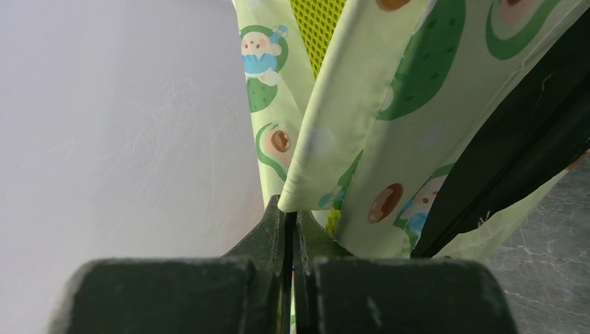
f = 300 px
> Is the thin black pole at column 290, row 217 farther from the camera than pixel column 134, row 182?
no
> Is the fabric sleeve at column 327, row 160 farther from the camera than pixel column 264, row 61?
no
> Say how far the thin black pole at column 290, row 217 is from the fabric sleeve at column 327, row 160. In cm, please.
Best guess: 2.6 cm.
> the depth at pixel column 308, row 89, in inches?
Around 7.3 in.
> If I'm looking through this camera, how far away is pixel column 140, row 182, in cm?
I'd estimate 53.6 cm.
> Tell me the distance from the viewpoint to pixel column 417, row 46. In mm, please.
92 mm or so.
